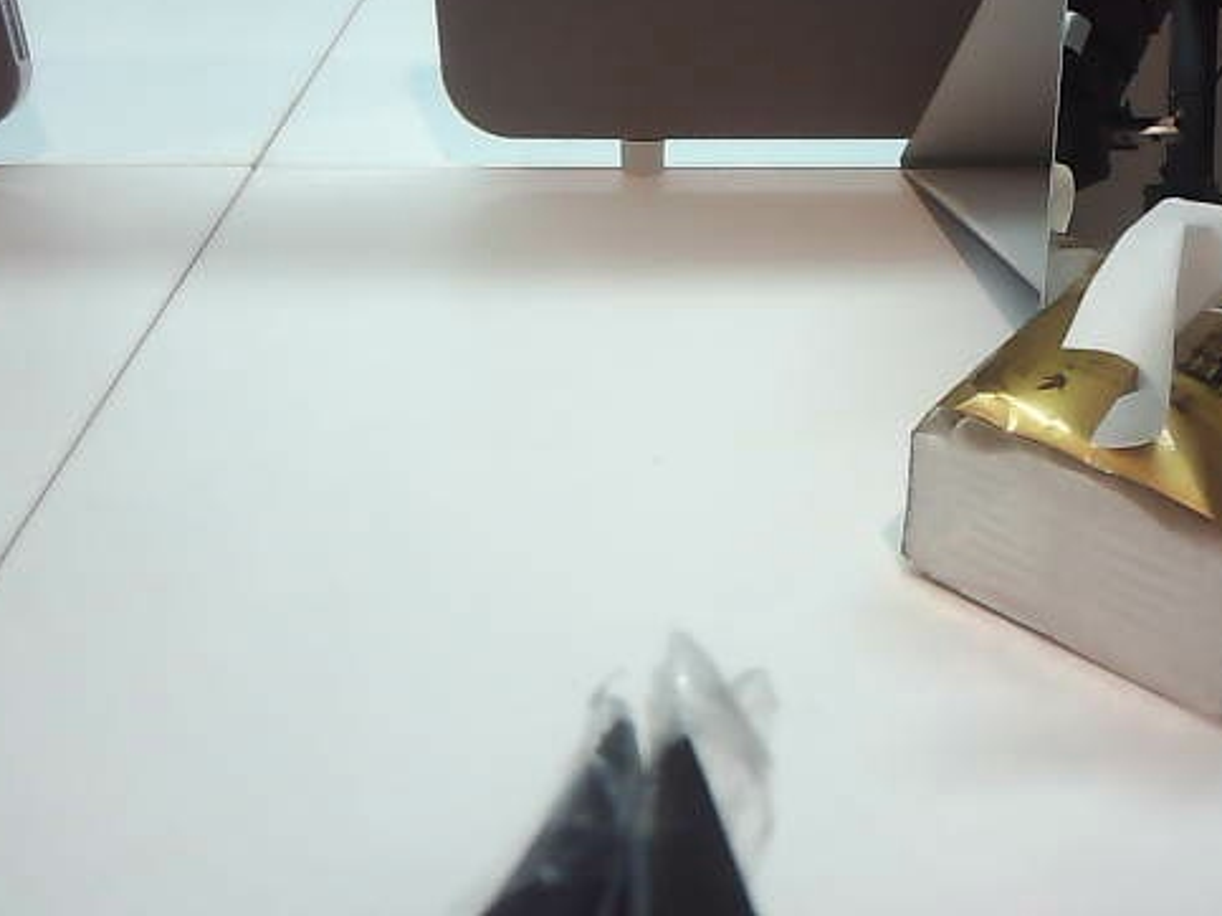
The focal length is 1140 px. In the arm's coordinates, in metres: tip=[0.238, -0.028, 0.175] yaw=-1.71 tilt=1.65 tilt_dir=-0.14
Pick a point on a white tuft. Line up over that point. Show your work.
White tuft: at (1157, 304)
Going straight down, the gripper lands: below the picture
Offset right in the picture ≈ 0.115 m
Offset up in the picture ≈ 0.205 m
Picture right, in the arm's axes = (cos(yaw), sin(yaw)) = (cos(-1.71), sin(-1.71)) = (-0.139, -0.990)
Picture up, in the arm's axes = (-sin(yaw), cos(yaw)) = (0.990, -0.139)
Move = offset right · picture right + offset up · picture up = 0.115 · (-0.139, -0.990) + 0.205 · (0.990, -0.139) = (0.187, -0.142) m
Target = tip + move = (0.238, -0.028) + (0.187, -0.142) = (0.425, -0.170) m
Distance to move = √(0.187² + (-0.142)²) = 0.235 m
Lined up before moving (within 0.02 m)? 0.235 ≥ 0.02, so no
